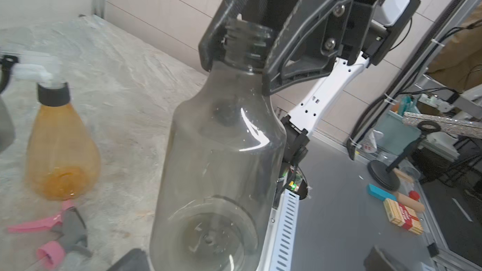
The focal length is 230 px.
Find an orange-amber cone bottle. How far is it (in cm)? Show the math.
Position in the image: (63, 152)
Endpoints: (59, 200), (69, 95)
Apparent span = sqrt((69 - 59)**2 + (200 - 95)**2) = 105 px
Real span ~ 15.9 cm
Distance from the camera = focal length * real span / apparent span = 230 * 15.9 / 105 = 34.8 cm
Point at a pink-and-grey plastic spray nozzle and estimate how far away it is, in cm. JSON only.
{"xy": [66, 223], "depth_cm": 33.6}
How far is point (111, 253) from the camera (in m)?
0.34
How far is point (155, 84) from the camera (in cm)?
64.1
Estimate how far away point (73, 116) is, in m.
0.33
